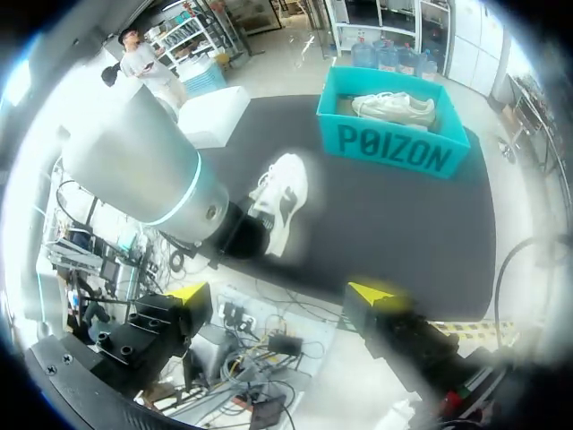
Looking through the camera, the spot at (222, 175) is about 63.1 cm away.
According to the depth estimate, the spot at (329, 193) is 49.1 cm from the camera.
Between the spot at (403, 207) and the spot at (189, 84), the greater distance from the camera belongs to the spot at (189, 84).
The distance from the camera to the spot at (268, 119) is 66.2 cm.
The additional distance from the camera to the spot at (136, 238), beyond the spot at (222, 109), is 108.2 cm.
